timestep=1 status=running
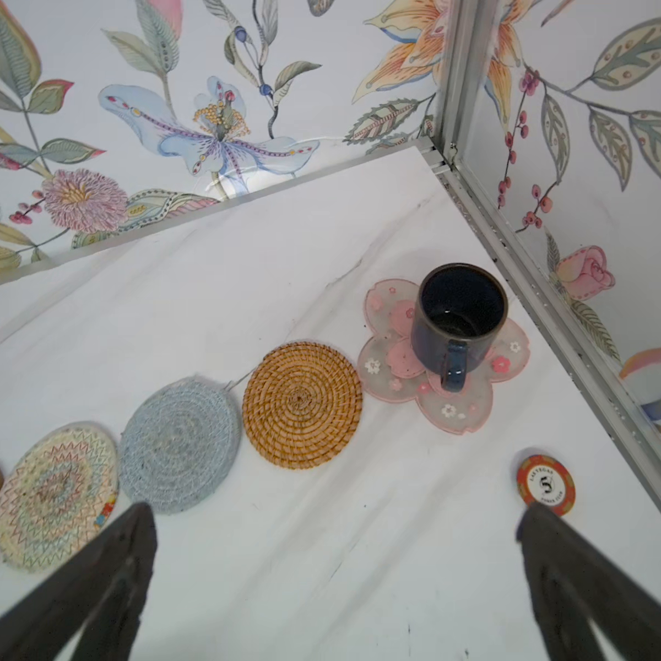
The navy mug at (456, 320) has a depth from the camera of 33.2 cm.
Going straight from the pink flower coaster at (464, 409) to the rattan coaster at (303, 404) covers 13.8 cm.
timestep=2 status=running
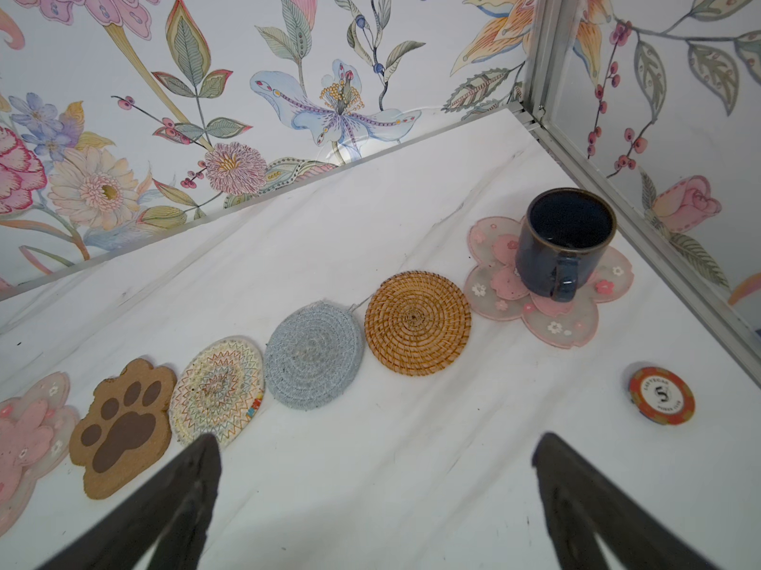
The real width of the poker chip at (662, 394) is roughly 4.2 cm.
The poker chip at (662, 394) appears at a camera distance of 24.3 cm.
